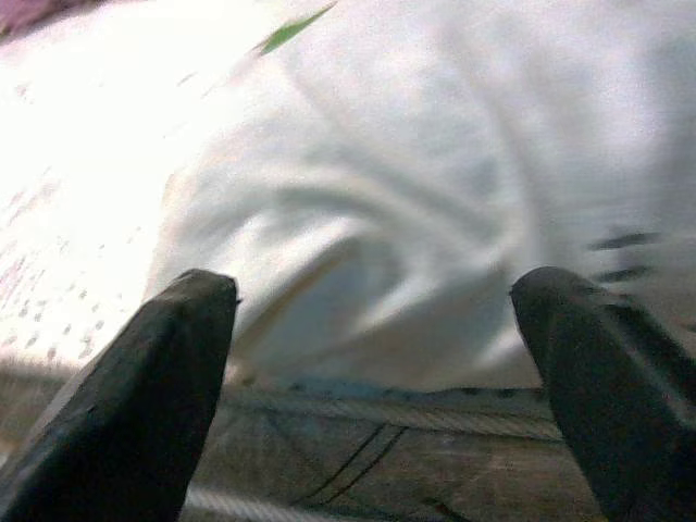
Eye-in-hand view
Which is farther out, point column 432, row 409 or point column 596, row 186?
A: point column 596, row 186 B: point column 432, row 409
Answer:
B
What is the depth value of point column 77, row 346?
A: 14.6 cm B: 44.8 cm C: 25.6 cm
Answer:
C
Which one's nearer, point column 537, row 283 or point column 123, row 362?
A: point column 123, row 362 B: point column 537, row 283
Answer:
A
In terms of depth, which comes first from the camera: point column 623, row 50 or point column 386, row 443?
A: point column 623, row 50 B: point column 386, row 443
Answer:
A
